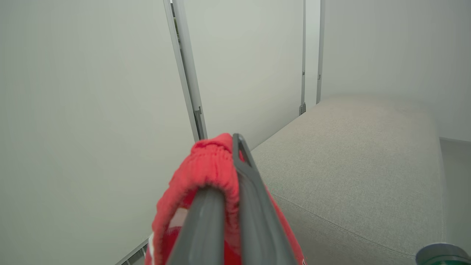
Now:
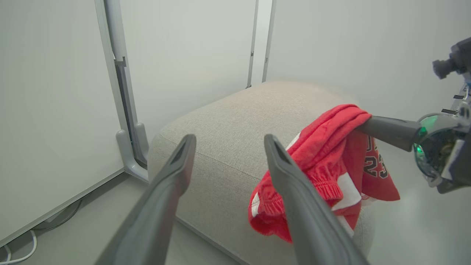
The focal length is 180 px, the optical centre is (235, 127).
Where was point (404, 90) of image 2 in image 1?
out of view
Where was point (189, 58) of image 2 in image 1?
[247, 94]
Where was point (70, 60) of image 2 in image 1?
[166, 118]
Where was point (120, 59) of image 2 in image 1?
[197, 109]
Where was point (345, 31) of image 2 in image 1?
[407, 40]
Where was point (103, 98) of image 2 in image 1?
[187, 141]
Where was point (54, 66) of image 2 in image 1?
[156, 124]
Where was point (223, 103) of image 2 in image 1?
[284, 137]
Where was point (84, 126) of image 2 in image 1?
[175, 165]
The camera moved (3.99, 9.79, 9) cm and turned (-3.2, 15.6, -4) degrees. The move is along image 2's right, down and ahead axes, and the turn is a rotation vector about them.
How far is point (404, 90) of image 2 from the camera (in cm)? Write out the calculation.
Same point in image 1: out of view, so can't triangulate
Depth ≈ 102.9 cm
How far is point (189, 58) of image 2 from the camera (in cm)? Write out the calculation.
Same point in image 1: (247, 94)
Lens distortion: small
With the camera's turn undone = (247, 94) rotated by (3.2, -15.6, 4) degrees = (200, 82)
Parallax in y = 82 - 58 = 24 px
Pixels from centre = 82 - 127 = -45 px
Depth = (focal length * move down - pixels from centre * move ahead) / parallax = (180 * 9.79 - (-45) * 9) / 24 = (1762.2 - (-405)) / 24 = 2167.2 / 24 = 90.3 cm
